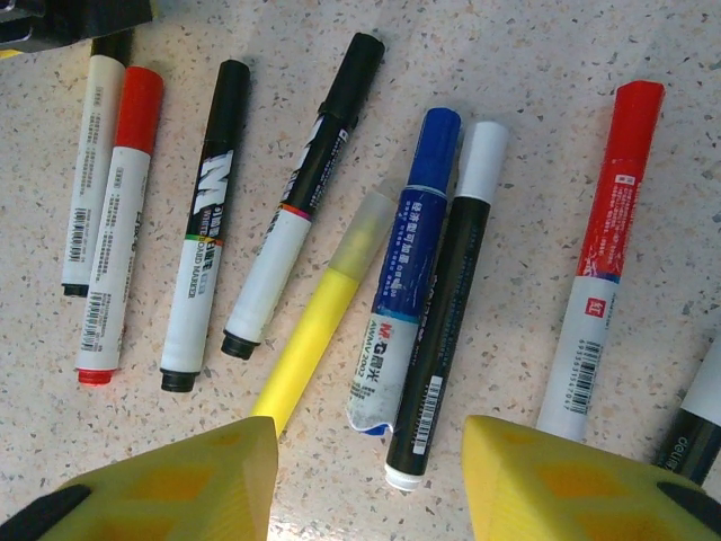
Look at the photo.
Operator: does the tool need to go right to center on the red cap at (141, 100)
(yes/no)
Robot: No
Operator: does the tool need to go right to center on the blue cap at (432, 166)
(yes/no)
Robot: Yes
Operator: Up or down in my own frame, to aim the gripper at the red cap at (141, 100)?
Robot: For pointing at the red cap at (141, 100), the required vertical shift in the end effector's frame is up.
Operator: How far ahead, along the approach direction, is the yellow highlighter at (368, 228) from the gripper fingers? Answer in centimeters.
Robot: That'd be 10.1 cm.
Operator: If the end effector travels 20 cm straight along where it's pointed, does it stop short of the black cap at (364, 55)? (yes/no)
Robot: No
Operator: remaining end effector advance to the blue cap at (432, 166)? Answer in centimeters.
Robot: Approximately 10.4 cm.
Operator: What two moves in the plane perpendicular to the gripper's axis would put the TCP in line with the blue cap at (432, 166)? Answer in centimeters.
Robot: The sideways and vertical offset from the gripper's axis to the blue cap at (432, 166) is 2.5 cm to the right and 3.4 cm up.
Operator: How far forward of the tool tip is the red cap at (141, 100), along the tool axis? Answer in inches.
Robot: Looks like 5.8 in.
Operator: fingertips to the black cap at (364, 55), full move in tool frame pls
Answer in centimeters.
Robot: It's 0.1 cm to the left, 7.3 cm up and 13.7 cm forward in the gripper's frame.
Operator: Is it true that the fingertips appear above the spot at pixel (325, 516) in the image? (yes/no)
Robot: Yes.
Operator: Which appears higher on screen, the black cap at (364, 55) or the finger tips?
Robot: The black cap at (364, 55) is higher in the photo.
